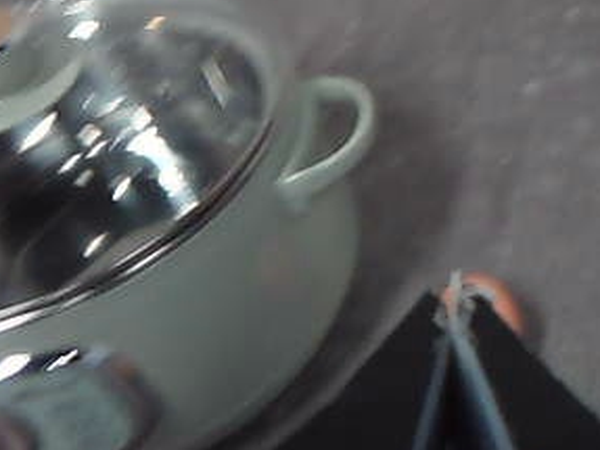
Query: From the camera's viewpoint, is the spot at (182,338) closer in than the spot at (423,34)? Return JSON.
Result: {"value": true}
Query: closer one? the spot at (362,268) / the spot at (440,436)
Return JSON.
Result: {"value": "spot at (440,436)"}
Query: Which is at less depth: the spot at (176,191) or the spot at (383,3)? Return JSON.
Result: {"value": "spot at (176,191)"}
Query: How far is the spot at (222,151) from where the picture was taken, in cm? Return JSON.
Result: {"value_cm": 52}
